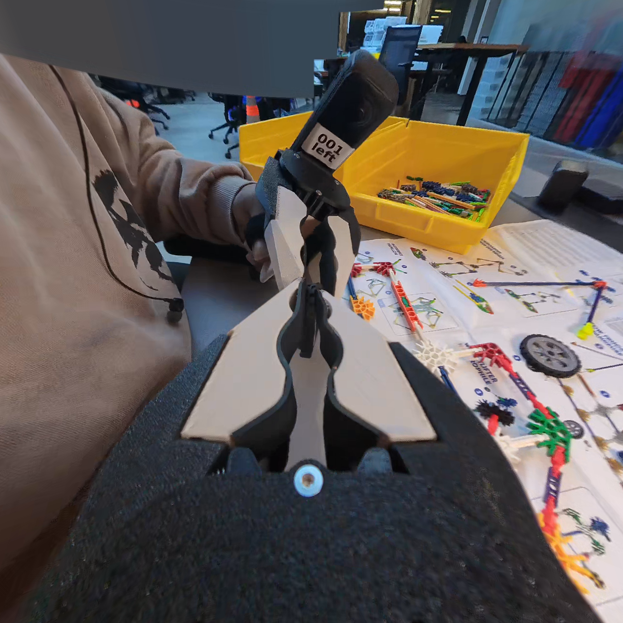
- Need to know if the spot at (x=612, y=0) is further from the camera than the spot at (x=249, y=332). Yes or no?
- yes
- Tell me whether the spot at (x=437, y=414) is closer to the camera than the spot at (x=610, y=34). Yes or no?
- yes
- How far does the spot at (x=101, y=409) lie from the point of view of this shot, in cm?
- 13.9 cm or so.
